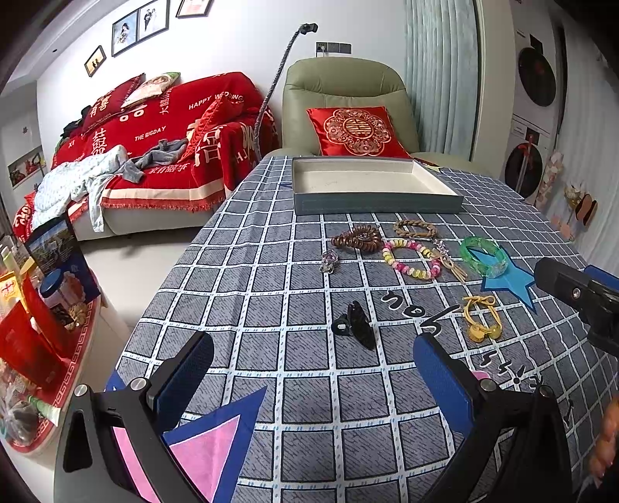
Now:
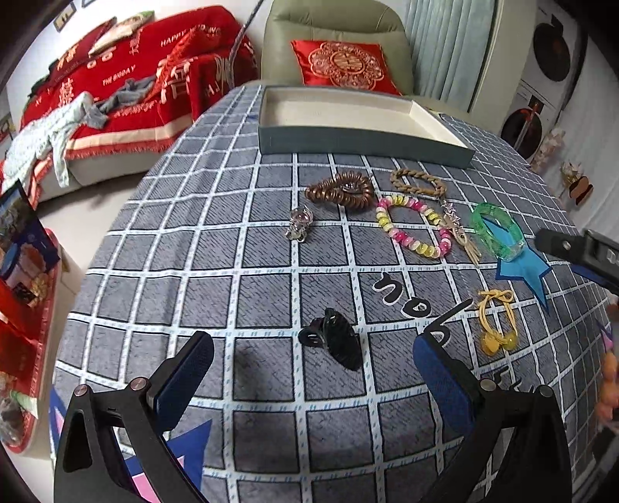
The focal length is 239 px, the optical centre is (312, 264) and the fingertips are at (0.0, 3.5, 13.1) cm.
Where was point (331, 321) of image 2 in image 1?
[353, 310]
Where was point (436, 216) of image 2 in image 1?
[428, 251]
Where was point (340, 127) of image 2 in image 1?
[354, 192]
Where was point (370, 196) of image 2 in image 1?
[378, 242]
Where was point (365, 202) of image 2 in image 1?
[374, 246]
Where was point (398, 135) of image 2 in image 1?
[400, 194]
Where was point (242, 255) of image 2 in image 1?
[289, 282]
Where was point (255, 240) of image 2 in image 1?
[297, 273]
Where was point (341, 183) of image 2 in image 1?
[357, 234]
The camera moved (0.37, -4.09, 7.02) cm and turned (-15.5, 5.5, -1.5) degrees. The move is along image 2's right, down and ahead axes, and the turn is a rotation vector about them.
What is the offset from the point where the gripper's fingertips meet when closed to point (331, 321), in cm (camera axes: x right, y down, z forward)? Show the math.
Match in image 1: (353, 310)
Lens distortion: small
With the camera's turn undone = (353, 310) rotated by (15.5, -5.5, 1.5) degrees = (329, 245)
Shift in y = 245 − 321 = -76 px
Pixels from centre = 245 − 264 = -19 px
Depth = (focal length × move down − pixels from centre × move ahead) / shift = (239 × (-4.09) − (-19) × 7.02) / (-76) = (-977.51 − (-133.38)) / (-76) = -844.13 / (-76) = 11.1 cm
Right of the camera = (x − centre x) × depth / focal length = (331 − 312) × 11.1 / 239 = 0.9 cm
Down from the camera = (y − centre y) × depth / focal length = (321 − 264) × 11.1 / 239 = 2.6 cm
Offset = (right, down, depth) − fingertips = (0.9, 2.6, 11.1) − (0.0, 3.5, 13.1) = (0.9, -0.9, -2.0) cm
Is that point where the fingertips would close? maybe
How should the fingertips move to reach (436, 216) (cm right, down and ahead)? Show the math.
Match in image 1: (428, 251)
Lens distortion: noticeable, but triangulation still works here
With the camera's turn undone = (428, 251) rotated by (15.5, -5.5, 1.5) degrees = (407, 188)
Shift in x = 407 − 436 = -29 px
Pixels from centre = 407 − 312 = 95 px
Depth = (focal length × move right − pixels from centre × move ahead) / shift = (239 × 0.37 − 95 × 7.02) / (-29) = (88.43 − 666.9) / (-29) = -578.47 / (-29) = 19.9 cm
Right of the camera ≈ 11.6 cm
Down from the camera ≈ -4.6 cm
Offset = (right, down, depth) − fingertips = (11.6, -4.6, 19.9) − (0.0, 3.5, 13.1) = (11.6, -8.1, 6.8) cm
Is that point where the fingertips would close? no
